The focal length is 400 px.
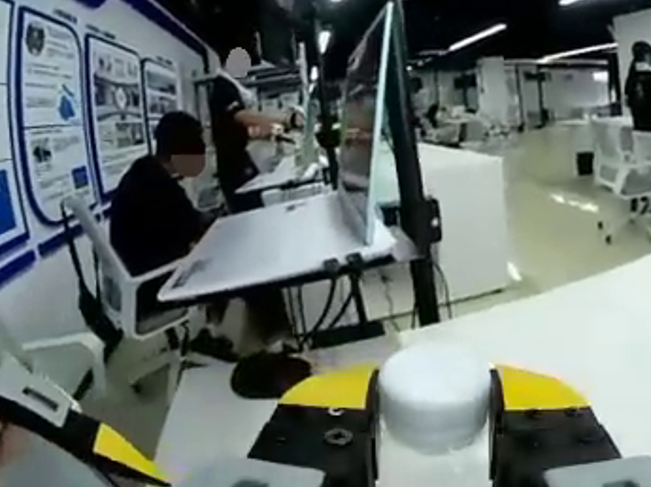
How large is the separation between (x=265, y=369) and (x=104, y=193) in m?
2.48

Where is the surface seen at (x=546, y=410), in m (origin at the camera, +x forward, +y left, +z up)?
(0.076, -0.048, -0.041)

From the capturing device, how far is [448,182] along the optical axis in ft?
5.91

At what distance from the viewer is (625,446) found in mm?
232

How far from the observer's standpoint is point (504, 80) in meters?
4.39

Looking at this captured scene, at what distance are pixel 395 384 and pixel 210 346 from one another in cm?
177.5

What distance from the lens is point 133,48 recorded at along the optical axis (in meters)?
2.88

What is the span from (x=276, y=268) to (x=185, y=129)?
1.27 m

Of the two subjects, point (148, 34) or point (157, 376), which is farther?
point (148, 34)

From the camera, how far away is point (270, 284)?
408mm

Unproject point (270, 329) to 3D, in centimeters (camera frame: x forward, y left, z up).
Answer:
(204.6, 29.9, -44.7)

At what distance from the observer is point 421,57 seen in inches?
182.80

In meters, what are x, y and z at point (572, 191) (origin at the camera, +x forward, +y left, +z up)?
(3.651, -2.636, 0.524)

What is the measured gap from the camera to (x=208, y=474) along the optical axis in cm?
6.1

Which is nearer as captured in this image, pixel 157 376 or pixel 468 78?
pixel 157 376

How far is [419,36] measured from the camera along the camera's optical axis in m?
4.53

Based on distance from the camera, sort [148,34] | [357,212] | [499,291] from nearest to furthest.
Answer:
[357,212], [499,291], [148,34]

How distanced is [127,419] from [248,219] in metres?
1.38

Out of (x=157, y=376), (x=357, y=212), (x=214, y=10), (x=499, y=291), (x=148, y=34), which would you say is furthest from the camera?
(x=214, y=10)

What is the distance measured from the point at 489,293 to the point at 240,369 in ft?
5.93

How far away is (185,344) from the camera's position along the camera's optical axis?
1.60 metres

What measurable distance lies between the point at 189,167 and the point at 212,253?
1178mm

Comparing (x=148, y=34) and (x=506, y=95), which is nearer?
(x=148, y=34)
